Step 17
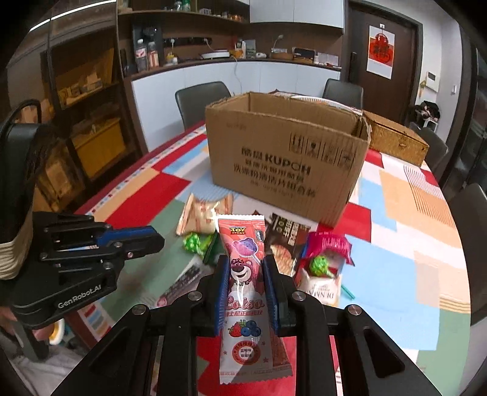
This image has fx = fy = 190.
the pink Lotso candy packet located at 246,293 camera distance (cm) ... 10
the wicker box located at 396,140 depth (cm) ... 43
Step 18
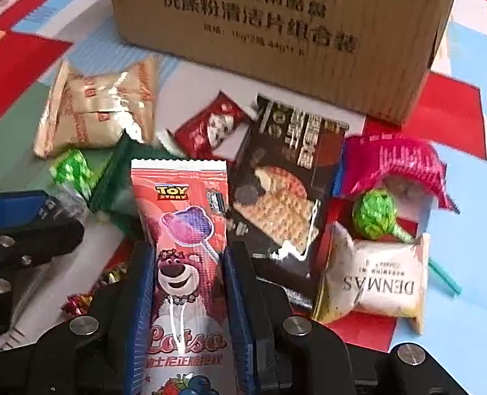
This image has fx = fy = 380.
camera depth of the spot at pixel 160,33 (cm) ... 26
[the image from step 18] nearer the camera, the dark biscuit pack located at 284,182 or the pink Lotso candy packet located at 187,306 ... pink Lotso candy packet
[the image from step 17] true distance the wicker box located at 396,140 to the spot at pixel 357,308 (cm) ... 63
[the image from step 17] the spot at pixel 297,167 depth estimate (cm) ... 24
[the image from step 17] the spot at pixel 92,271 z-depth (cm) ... 8
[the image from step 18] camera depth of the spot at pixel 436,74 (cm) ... 28
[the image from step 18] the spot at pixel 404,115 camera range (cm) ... 23
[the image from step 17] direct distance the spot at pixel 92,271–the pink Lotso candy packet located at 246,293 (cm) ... 9
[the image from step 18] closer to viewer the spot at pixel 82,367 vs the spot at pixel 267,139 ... spot at pixel 82,367
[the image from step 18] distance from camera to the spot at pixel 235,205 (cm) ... 19
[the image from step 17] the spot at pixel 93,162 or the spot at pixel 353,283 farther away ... spot at pixel 93,162
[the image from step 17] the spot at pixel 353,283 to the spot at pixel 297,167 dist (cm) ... 18
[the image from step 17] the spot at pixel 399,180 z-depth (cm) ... 37
